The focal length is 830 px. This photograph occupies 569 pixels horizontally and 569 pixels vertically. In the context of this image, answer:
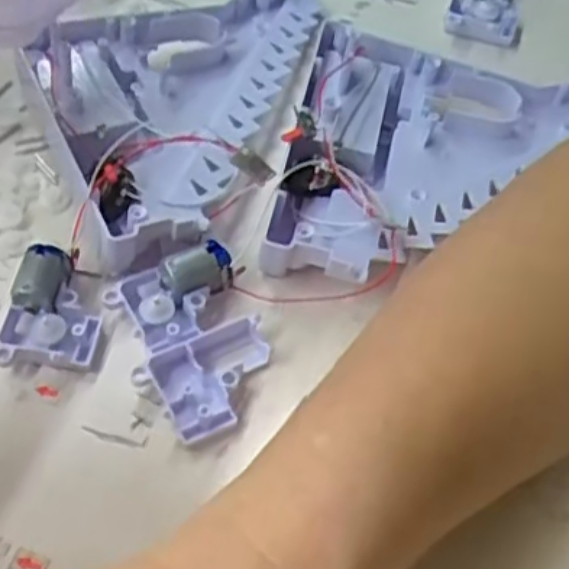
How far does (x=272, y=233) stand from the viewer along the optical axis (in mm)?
349

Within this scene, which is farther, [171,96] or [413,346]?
[171,96]

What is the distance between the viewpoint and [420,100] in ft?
1.281

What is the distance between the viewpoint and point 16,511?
28.0 centimetres

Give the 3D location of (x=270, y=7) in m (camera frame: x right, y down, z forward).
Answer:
(-0.008, -0.143, 0.430)

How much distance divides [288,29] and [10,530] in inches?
10.84

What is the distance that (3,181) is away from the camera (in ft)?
1.170

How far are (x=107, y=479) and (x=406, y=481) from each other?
4.61 inches

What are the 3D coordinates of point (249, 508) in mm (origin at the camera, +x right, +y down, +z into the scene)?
(-9, 60, 220)

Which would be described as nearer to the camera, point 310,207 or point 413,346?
point 413,346

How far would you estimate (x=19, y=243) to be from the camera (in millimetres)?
343

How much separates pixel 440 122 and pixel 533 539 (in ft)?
0.589

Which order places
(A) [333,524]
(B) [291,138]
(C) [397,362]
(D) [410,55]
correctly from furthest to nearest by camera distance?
(D) [410,55]
(B) [291,138]
(C) [397,362]
(A) [333,524]

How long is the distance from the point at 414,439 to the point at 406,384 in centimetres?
1.7

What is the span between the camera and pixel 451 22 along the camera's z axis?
0.439 meters

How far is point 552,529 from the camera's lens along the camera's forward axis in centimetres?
29.2

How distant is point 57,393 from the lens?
1.008 feet

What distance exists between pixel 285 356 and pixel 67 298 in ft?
0.289

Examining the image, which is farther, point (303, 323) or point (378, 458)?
point (303, 323)

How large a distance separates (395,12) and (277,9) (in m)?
0.071

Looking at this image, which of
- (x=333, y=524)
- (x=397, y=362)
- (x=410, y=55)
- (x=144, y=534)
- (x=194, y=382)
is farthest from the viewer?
(x=410, y=55)

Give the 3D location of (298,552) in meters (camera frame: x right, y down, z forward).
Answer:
(0.004, 0.067, 0.209)

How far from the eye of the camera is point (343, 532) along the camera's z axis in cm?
21.4
